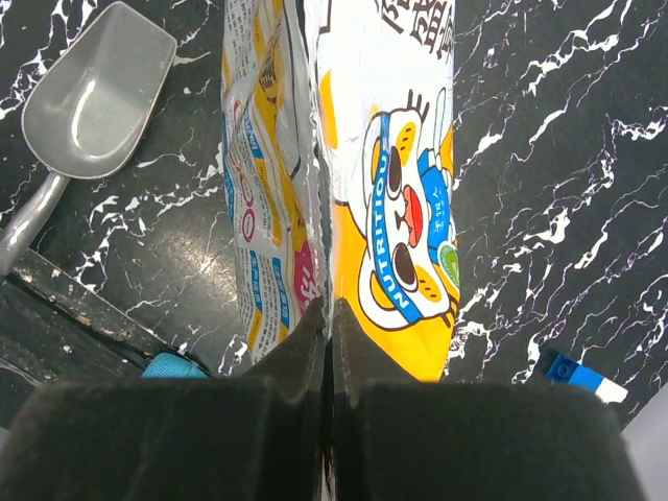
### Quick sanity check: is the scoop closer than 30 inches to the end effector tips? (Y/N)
Y.

